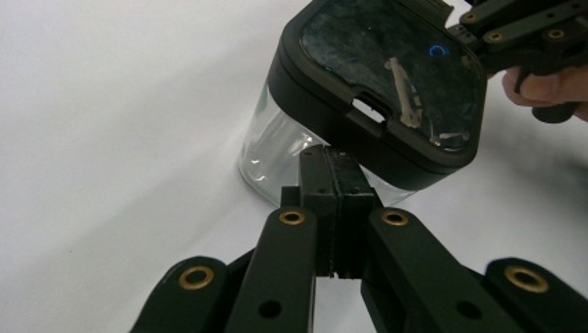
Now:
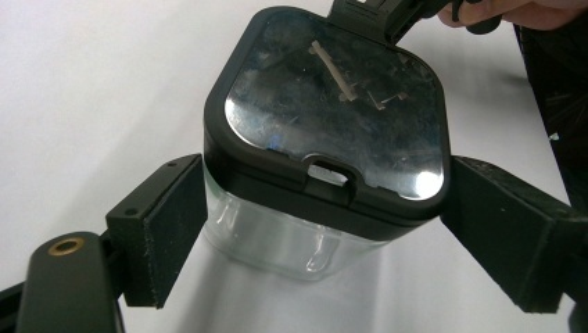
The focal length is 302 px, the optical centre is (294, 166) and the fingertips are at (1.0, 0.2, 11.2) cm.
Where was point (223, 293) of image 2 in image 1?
[232, 215]
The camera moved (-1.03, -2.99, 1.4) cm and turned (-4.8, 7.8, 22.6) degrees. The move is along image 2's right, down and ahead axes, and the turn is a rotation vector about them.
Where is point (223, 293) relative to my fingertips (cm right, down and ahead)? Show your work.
In image 1: (232, 215)
Lens distortion: small
Without the rotation = (232, 215) rotated by (4.8, -7.8, -22.6) degrees = (209, 220)
Parallax in y = 220 - 293 = -73 px
Pixels from centre = 220 - 166 = 54 px
Depth = (focal length · move down - pixels from centre · move ahead) / parallax = (302 · (-2.99) - 54 · 1.4) / (-73) = (-902.98 - 75.6) / (-73) = -978.58 / (-73) = 13.4 cm
Right of the camera = (x - centre x) · depth / focal length = (223 - 294) · 13.4 / 302 = -3.2 cm
Down from the camera = (y - centre y) · depth / focal length = (293 - 166) · 13.4 / 302 = 5.6 cm
Offset = (right, down, depth) - fingertips = (-3.2, 5.6, 13.4) - (1.0, 0.2, 11.2) = (-4.2, 5.4, 2.2) cm
Is that point where the fingertips would close? no
